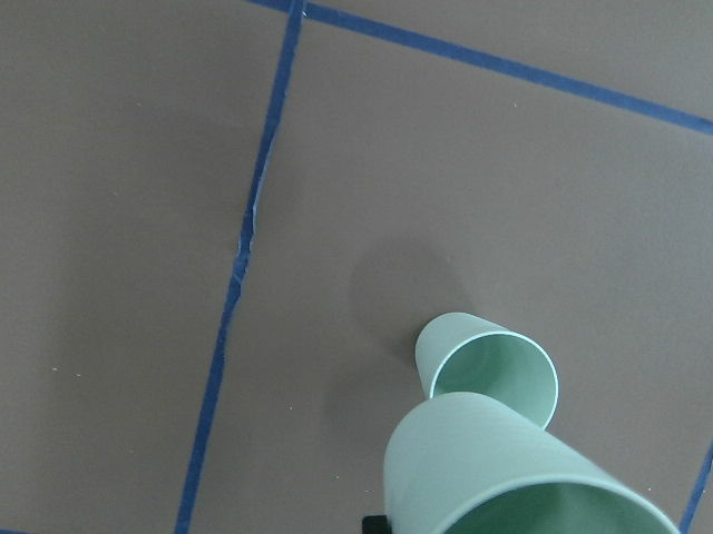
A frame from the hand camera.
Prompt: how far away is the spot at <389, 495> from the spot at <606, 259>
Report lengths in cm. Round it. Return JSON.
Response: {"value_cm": 28}

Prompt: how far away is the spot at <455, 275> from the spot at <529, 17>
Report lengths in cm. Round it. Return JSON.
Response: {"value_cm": 18}

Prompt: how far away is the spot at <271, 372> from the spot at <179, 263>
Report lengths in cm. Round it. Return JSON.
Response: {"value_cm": 10}

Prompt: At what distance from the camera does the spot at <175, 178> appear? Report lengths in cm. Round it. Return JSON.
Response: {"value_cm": 33}

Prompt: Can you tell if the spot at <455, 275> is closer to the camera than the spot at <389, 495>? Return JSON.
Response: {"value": false}

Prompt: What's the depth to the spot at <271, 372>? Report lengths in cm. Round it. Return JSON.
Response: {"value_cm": 36}

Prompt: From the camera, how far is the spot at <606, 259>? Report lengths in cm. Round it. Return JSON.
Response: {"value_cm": 38}

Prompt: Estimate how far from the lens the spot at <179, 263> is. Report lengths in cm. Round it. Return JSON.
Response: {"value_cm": 34}

